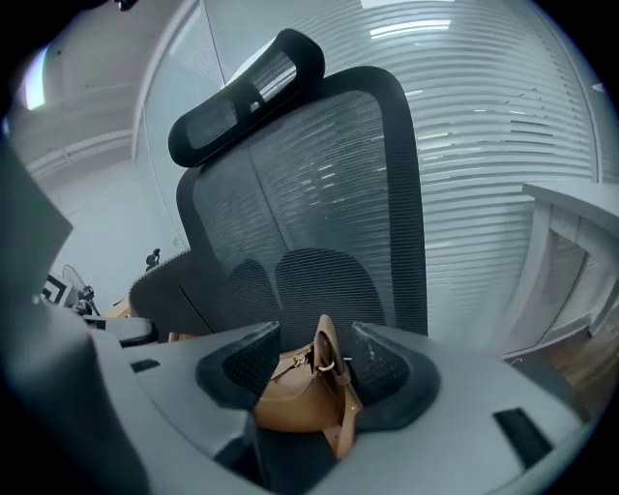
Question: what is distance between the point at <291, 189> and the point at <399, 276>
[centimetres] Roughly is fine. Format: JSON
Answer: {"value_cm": 20}

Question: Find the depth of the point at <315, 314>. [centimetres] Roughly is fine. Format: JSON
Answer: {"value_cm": 22}

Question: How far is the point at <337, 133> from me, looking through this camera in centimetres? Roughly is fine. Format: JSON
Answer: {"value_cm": 18}

